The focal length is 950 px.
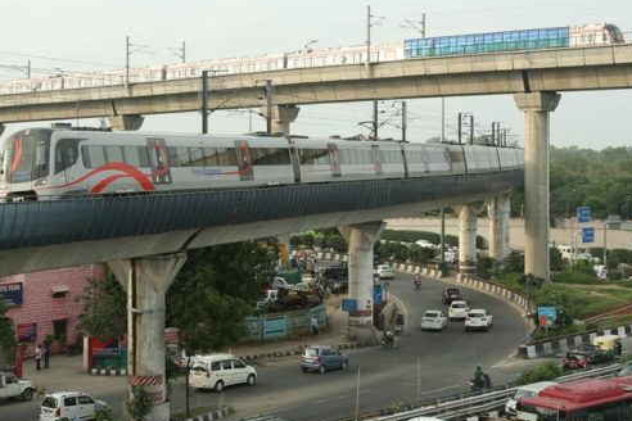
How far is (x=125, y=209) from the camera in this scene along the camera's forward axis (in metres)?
29.9

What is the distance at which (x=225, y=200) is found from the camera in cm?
3452

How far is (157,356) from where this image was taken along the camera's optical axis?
3393 cm

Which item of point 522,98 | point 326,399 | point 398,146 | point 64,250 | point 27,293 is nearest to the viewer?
point 64,250

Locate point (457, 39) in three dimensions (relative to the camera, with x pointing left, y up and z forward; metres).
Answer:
(-11.02, 13.32, 73.29)

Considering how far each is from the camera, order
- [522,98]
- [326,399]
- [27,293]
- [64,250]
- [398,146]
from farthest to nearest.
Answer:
1. [522,98]
2. [398,146]
3. [27,293]
4. [326,399]
5. [64,250]

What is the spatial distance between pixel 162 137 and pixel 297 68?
39.7 m

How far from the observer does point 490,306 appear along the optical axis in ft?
225

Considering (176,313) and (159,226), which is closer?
(159,226)

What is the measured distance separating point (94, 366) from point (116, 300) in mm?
3759

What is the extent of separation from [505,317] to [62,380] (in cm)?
3098

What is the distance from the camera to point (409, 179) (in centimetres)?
5255

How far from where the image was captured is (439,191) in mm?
58471

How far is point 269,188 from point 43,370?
607 inches

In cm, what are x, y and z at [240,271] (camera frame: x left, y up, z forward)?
(389, -315, 4905)

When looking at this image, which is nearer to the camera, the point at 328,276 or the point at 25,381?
the point at 25,381

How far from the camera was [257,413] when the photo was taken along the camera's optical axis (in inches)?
1405

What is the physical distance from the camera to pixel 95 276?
48.4 m

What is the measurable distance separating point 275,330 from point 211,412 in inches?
721

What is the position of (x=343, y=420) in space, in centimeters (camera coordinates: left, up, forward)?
(-90, -685, 3129)

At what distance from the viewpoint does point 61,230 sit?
27.8 metres

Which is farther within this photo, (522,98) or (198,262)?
(522,98)

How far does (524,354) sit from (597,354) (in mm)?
5413
